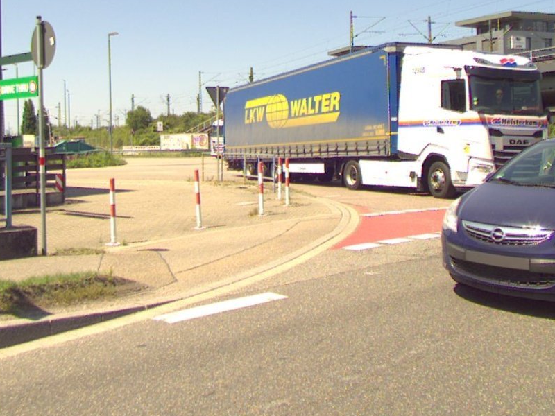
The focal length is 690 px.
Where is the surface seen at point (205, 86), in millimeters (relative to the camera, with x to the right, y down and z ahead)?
(-2450, -4000, 23214)

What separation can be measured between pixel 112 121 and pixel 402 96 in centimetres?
3758

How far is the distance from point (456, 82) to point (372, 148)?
2.93 metres

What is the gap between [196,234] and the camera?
11.2 metres

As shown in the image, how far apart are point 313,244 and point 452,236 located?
2.99m

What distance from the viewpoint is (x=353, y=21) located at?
2965 inches

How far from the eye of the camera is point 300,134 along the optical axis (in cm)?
2511

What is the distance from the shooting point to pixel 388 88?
65.6 ft

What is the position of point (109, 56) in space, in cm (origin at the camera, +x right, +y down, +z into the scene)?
(-1327, -1150, 5254)

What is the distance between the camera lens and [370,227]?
450 inches

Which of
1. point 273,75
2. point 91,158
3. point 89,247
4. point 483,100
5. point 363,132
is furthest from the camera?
point 91,158

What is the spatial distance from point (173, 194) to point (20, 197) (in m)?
4.27

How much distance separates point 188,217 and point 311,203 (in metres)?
3.42

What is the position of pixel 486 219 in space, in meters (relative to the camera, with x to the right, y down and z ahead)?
(1.78, 0.08, 6.32)

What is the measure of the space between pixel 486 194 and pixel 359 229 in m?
4.32

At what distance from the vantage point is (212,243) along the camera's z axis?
974cm

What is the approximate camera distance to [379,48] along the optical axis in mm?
20312

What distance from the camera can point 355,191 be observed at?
20.6 m

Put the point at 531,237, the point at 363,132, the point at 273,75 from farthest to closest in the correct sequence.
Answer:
the point at 273,75
the point at 363,132
the point at 531,237

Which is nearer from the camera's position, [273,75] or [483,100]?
[483,100]

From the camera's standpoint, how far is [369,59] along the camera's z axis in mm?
20697

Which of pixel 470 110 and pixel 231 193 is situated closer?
pixel 470 110

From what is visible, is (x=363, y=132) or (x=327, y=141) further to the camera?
(x=327, y=141)
